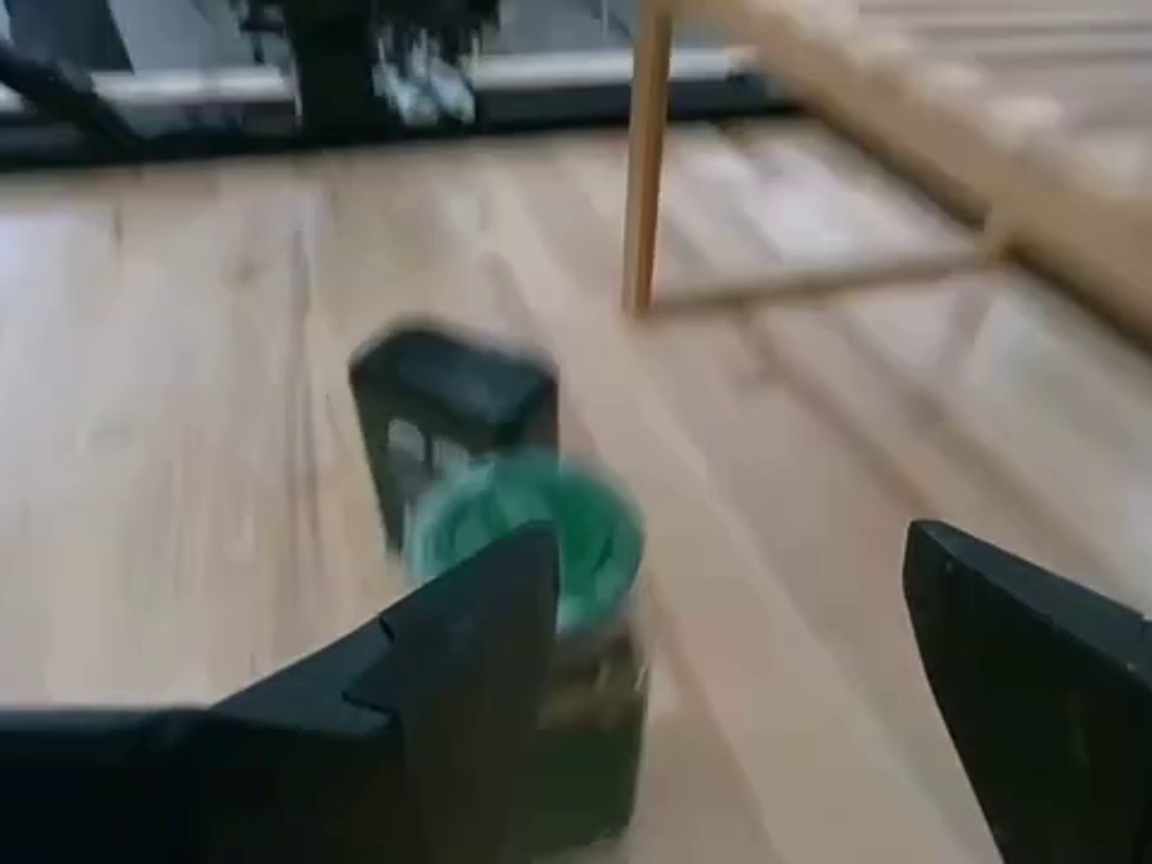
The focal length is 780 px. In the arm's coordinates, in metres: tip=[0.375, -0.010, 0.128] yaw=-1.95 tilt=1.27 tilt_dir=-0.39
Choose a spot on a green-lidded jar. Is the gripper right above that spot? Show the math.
Green-lidded jar: at (594, 543)
Where the gripper would land: below the image
Gap right in the image ~ -0.022 m
Gap up in the image ~ 0.027 m
Image right, in the arm's axes = (cos(yaw), sin(yaw)) = (cos(-1.95), sin(-1.95)) = (-0.370, -0.929)
Image up, in the arm's axes = (-sin(yaw), cos(yaw)) = (0.929, -0.370)
Move = gap right * image right + gap up * image up = -0.022 * (-0.370, -0.929) + 0.027 * (0.929, -0.370) = (0.033, 0.010) m
Goal = tip + move = (0.375, -0.010) + (0.033, 0.010) = (0.408, 0.000) m
Distance to move = sqrt(0.033**2 + 0.010**2) = 0.034 m
Lined up (within 0.02 m)? 0.034 >= 0.02, so no
